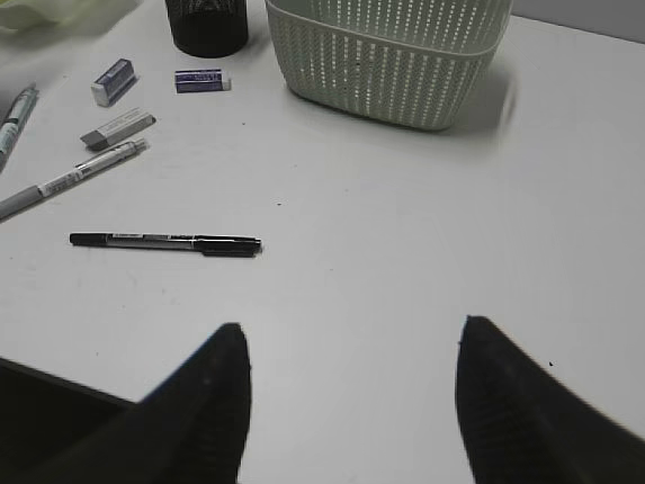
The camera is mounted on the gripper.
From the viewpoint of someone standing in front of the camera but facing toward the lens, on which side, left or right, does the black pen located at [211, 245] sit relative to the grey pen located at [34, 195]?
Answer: Left
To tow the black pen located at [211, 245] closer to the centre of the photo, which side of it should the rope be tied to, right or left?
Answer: Right
